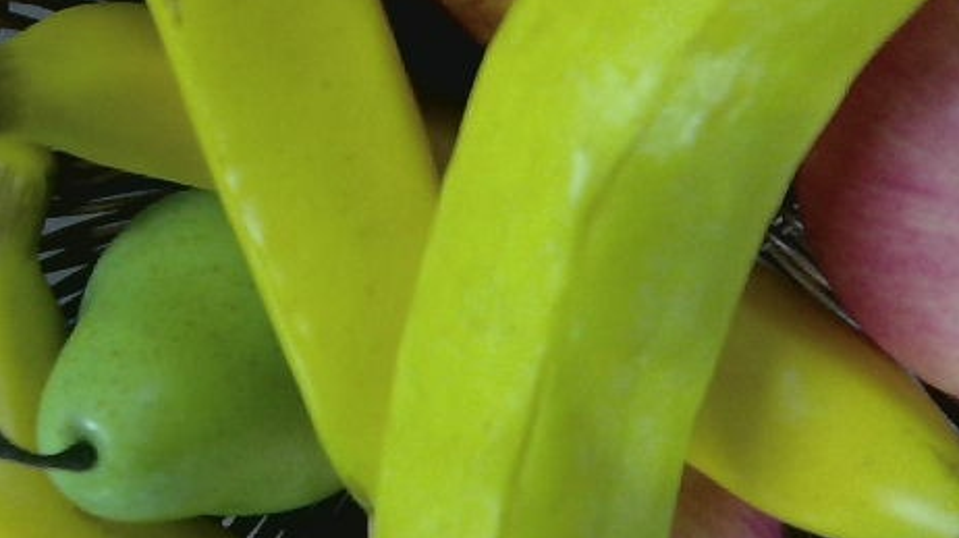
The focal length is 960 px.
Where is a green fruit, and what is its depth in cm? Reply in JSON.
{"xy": [173, 383], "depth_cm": 17.1}
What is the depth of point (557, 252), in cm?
10.1
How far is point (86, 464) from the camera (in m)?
0.16
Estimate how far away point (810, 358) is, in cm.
15.0
